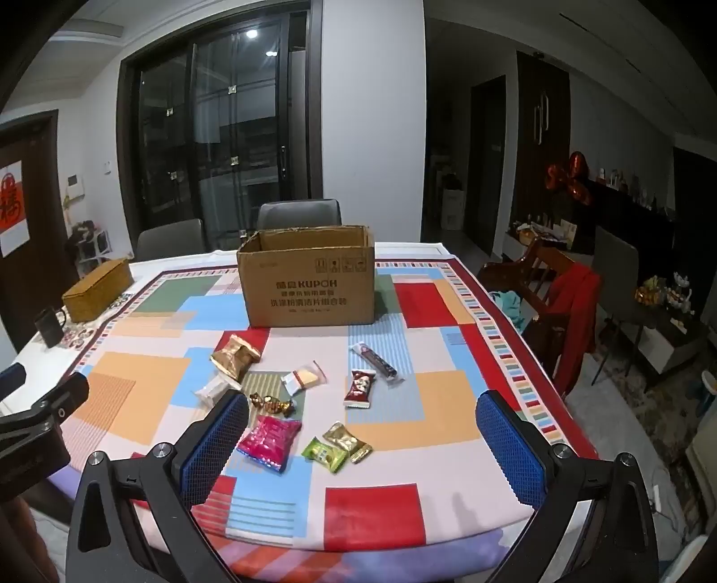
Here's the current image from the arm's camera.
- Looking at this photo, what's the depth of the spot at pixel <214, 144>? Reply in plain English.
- Estimated at 1.372 metres.
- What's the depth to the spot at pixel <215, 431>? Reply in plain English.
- Roughly 0.074 metres.
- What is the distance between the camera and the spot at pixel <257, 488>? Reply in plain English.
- Its depth is about 0.239 metres.
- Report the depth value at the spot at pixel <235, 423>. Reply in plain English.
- It's about 0.089 metres away.
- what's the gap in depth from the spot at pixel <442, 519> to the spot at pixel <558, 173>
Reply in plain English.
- 1.678 metres farther.
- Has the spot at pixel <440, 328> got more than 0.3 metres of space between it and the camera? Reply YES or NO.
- YES
